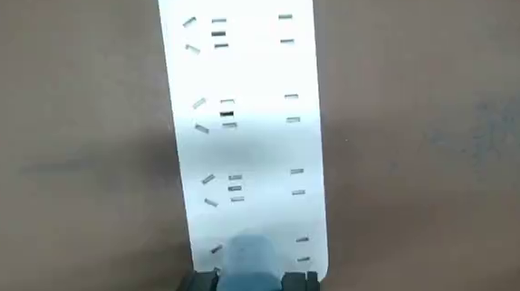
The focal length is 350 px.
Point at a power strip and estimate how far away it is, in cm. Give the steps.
Location: (243, 113)
Edge pixels: (173, 123), (319, 114)
Size in pixels = √((319 - 173)² + (123 - 114)²) = 146 px
Physical size ≈ 8.0 cm
Depth = focal length · physical size / size in pixels = 350 · 8.0 / 146 = 19.2 cm
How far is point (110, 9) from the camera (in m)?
0.19
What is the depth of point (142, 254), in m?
0.22
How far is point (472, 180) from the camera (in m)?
0.24
